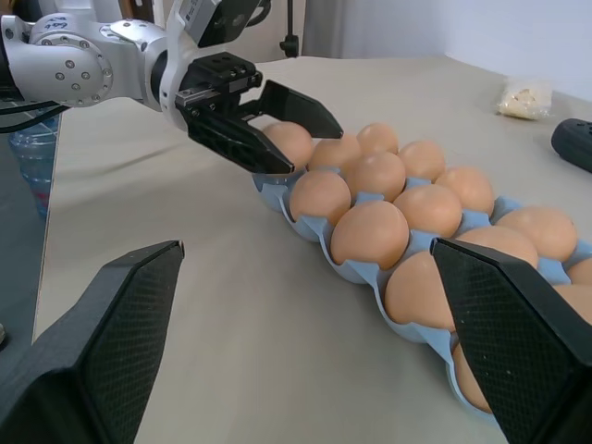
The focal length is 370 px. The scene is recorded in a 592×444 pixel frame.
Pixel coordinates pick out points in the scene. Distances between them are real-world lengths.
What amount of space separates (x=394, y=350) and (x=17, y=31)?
0.31 metres

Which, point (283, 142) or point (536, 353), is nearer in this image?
point (536, 353)

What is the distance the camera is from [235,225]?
0.28 meters

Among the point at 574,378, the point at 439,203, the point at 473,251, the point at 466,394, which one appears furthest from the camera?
the point at 439,203

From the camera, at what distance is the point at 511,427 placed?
0.07m

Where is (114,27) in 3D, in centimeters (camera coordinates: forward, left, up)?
(26.1, 12.6, 14.0)

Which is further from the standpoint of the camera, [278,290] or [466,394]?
[278,290]

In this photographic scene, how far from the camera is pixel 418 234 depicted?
0.21m

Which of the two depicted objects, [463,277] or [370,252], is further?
[370,252]

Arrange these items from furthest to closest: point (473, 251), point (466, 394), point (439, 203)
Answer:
point (439, 203), point (466, 394), point (473, 251)

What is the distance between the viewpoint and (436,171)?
0.28m

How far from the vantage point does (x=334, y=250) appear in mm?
214

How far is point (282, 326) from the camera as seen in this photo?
0.675 feet

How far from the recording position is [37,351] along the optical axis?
0.06 metres

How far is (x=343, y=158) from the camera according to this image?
11.28 inches

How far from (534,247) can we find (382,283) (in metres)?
0.09

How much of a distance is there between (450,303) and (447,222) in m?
0.14

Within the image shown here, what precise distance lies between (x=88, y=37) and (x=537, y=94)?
563mm

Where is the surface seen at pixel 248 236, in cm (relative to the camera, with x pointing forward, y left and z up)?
(27.0, 3.1, -1.1)

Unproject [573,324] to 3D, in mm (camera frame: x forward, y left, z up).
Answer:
(61, -48, -17)

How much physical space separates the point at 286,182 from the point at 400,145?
226 millimetres

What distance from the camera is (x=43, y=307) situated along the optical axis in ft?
0.68

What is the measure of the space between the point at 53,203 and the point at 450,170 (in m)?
0.30
